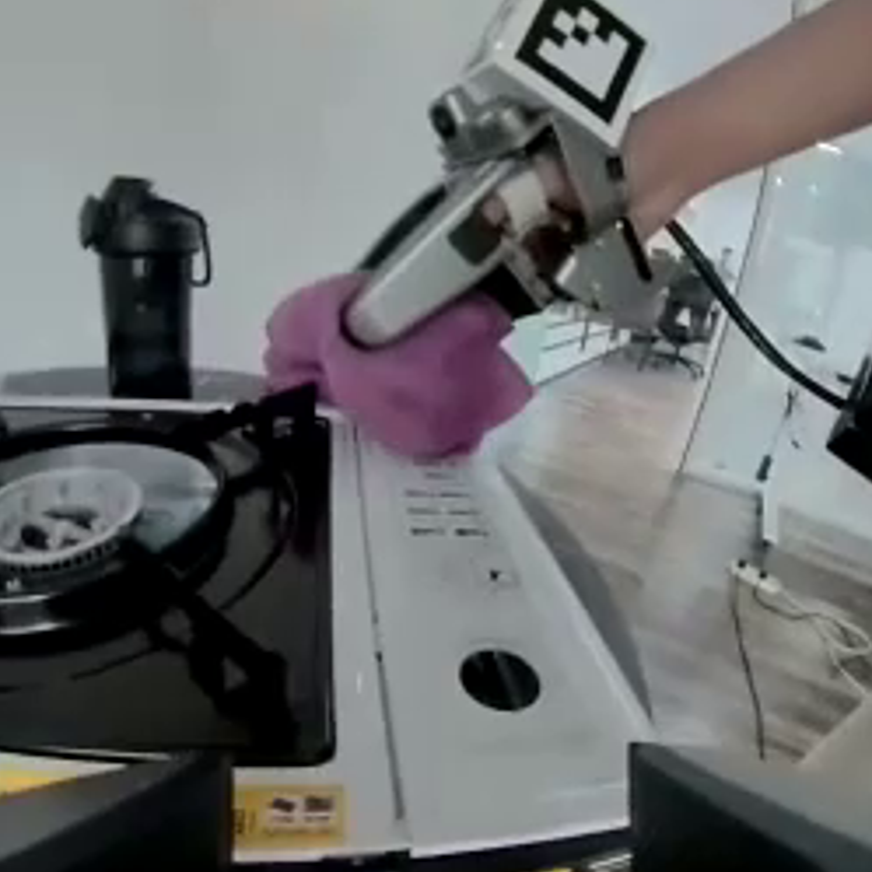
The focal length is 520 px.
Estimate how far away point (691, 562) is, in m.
1.89
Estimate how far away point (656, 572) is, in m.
1.81
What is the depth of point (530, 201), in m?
0.21
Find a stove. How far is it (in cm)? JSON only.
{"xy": [351, 698], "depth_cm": 12.9}
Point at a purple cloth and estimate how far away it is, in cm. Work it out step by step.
Pixel: (436, 386)
Edge pixels: (271, 346), (530, 391)
Size in pixels = sqrt((530 - 271)**2 + (391 - 346)**2) = 263 px
Actual size ~ 13.1 cm
Depth = focal length * actual size / size in pixels = 520 * 13.1 / 263 = 25.9 cm
